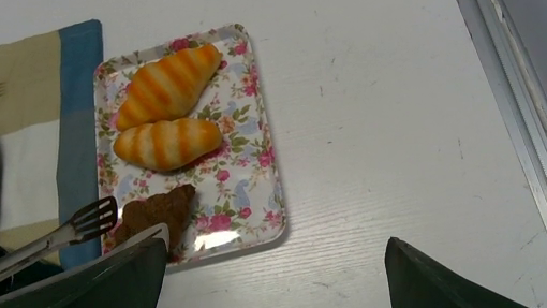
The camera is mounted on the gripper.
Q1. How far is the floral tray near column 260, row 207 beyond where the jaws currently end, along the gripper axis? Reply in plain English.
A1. Along the gripper's pointing direction, the floral tray near column 260, row 207 lies ahead of the fingertips by 8.3 inches.

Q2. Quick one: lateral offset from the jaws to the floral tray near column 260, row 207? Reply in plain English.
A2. The left-right offset of the floral tray near column 260, row 207 with respect to the end effector is 1.2 inches left.

